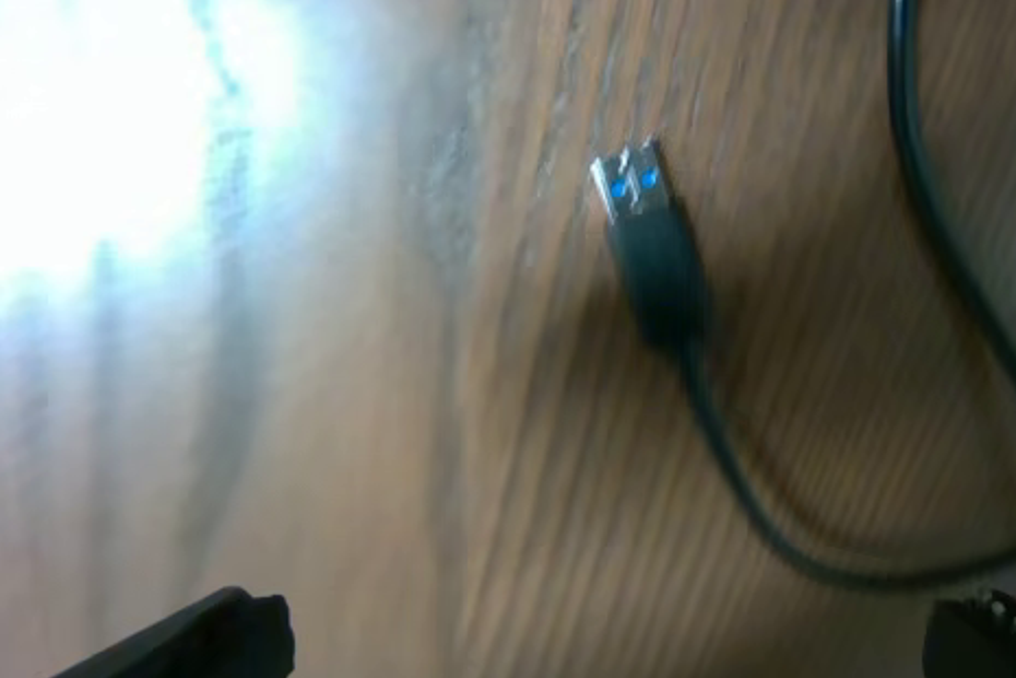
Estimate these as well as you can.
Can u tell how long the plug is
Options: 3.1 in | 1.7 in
1.7 in
